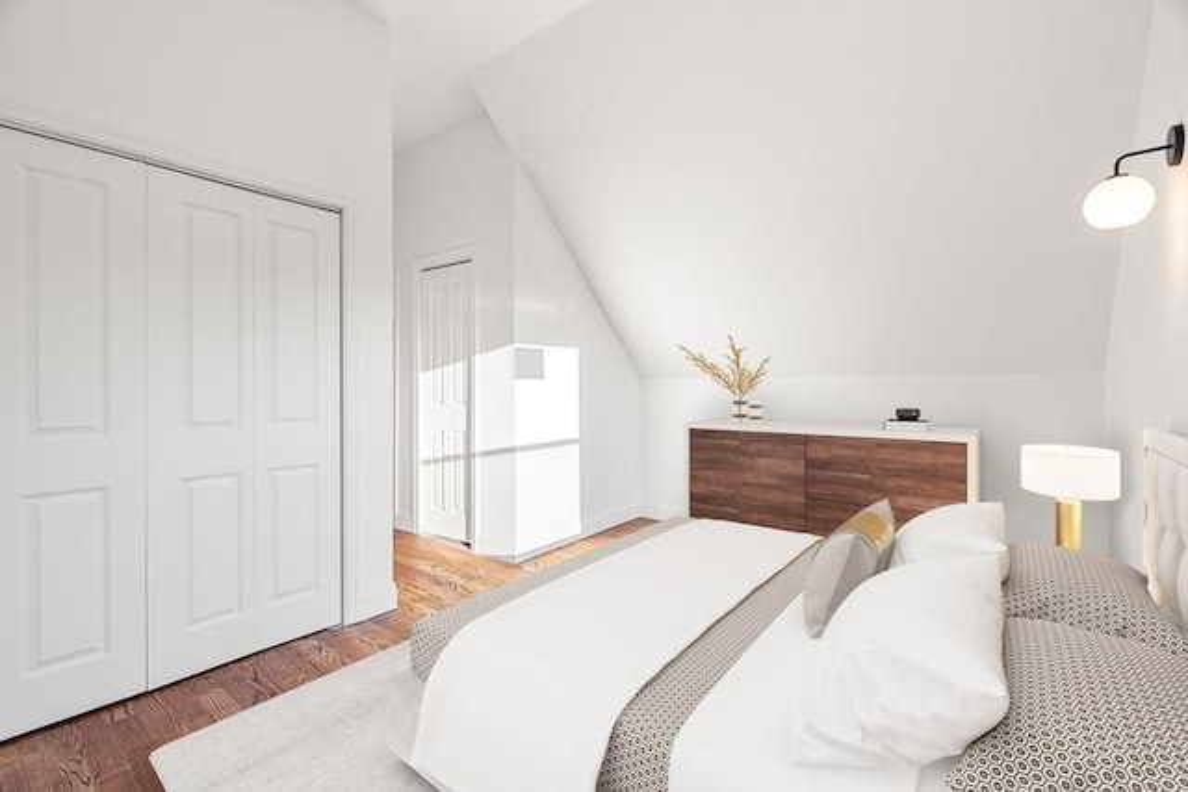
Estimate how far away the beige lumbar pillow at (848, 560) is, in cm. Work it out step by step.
Edge pixels: (893, 514), (801, 609)
Real span ≈ 33.4 cm
Apparent span = sqrt((893 - 801)^2 + (609 - 514)^2) = 132 px
Focal length ≈ 580 px
Distance from the camera = focal length * real span / apparent span = 580 * 33.4 / 132 = 146.8 cm
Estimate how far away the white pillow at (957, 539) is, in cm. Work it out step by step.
Edge pixels: (895, 537), (1009, 551)
Real span ≈ 32.4 cm
Apparent span = sqrt((1009 - 895)^2 + (551 - 537)^2) = 115 px
Distance from the camera = focal length * real span / apparent span = 580 * 32.4 / 115 = 163.4 cm
